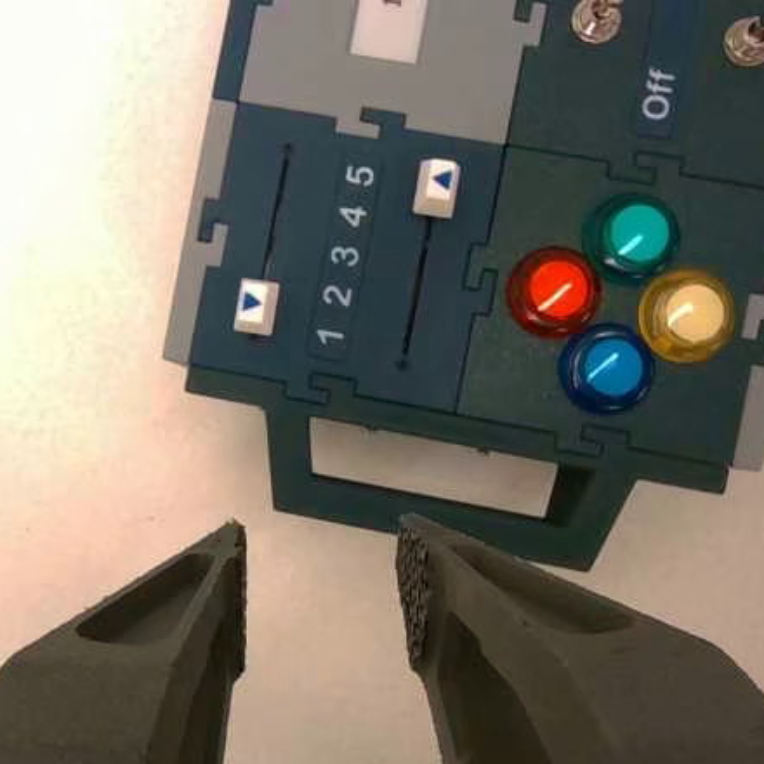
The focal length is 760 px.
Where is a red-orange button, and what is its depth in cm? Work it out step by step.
Pixel: (554, 294)
Opposite edges: (507, 291), (599, 291)
Span in pixels = 599 - 507 = 92 px
Real span: about 3.2 cm
Distance from the camera = focal length * real span / span in pixels = 760 * 3.2 / 92 = 26.4 cm
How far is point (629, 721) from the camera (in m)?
0.071
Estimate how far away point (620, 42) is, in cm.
27.3
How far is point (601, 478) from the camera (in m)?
0.274
